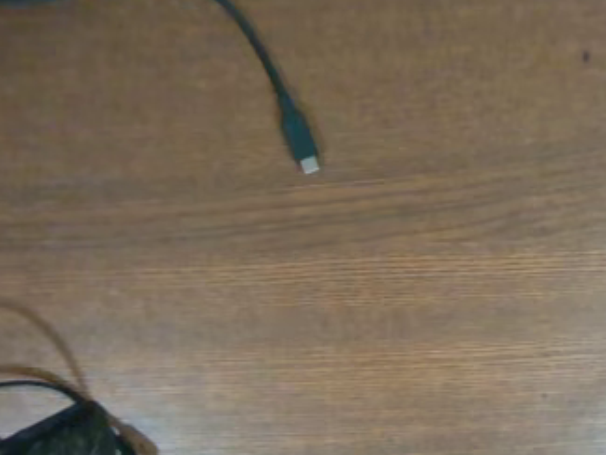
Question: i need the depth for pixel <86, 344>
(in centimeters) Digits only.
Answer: 34.0

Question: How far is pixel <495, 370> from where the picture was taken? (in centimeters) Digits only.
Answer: 30.1

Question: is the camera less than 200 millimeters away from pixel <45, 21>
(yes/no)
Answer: no

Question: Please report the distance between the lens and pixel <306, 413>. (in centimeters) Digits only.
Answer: 32.0

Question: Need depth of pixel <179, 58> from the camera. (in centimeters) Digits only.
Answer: 32.6

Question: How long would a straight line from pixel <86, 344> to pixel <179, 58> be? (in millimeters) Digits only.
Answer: 156

